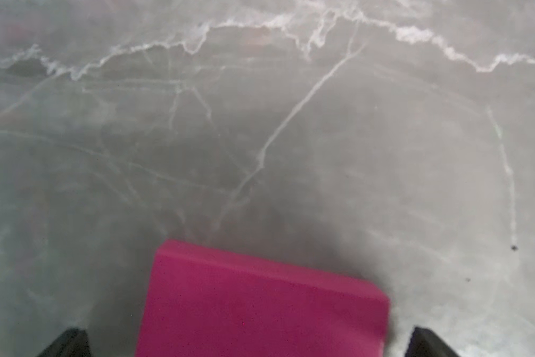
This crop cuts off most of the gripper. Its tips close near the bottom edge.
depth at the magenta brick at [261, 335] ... 0.090 m
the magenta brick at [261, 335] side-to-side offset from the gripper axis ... 0.001 m to the right
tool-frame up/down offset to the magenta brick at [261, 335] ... 0.007 m up
